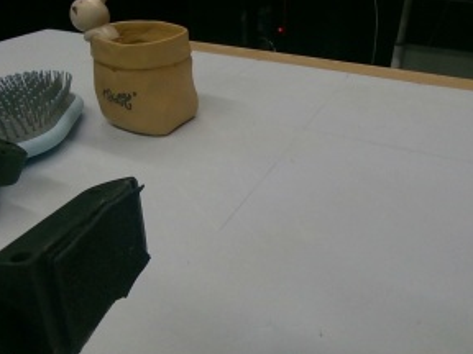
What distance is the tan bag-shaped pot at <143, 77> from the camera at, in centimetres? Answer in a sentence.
The camera is separated from the tan bag-shaped pot at <143, 77> by 26.9 centimetres.

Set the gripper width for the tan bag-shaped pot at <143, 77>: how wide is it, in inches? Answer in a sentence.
For the tan bag-shaped pot at <143, 77>, the width is 3.1 inches.

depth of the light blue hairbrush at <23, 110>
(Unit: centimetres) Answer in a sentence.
The light blue hairbrush at <23, 110> sits 28.1 centimetres from the camera.

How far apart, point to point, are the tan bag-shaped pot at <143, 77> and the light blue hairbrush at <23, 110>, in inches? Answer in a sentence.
The actual distance between the tan bag-shaped pot at <143, 77> and the light blue hairbrush at <23, 110> is close to 4.1 inches.

